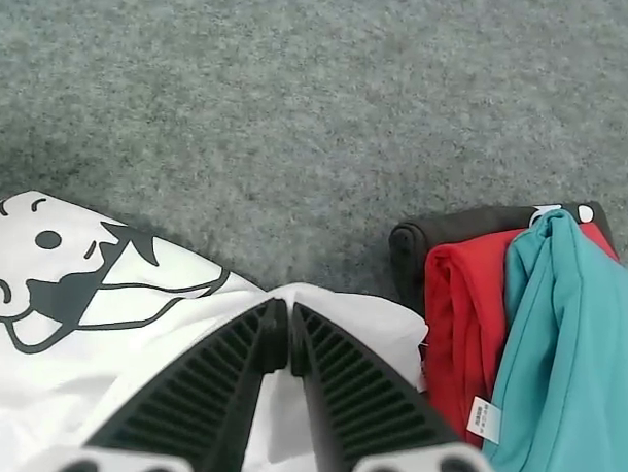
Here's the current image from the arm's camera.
is point [114, 55] more distant from the lens than point [411, 25]
Nope.
Taking depth into account, what's the distance between point [585, 6] and point [412, 129]? No need to be exact.
Best guess: 20 centimetres.
Find the depth of point [485, 246]. No need to be exact.
Somewhere near 22 centimetres.
Report the depth value at point [585, 6]. No need to be exact.
About 37 centimetres.
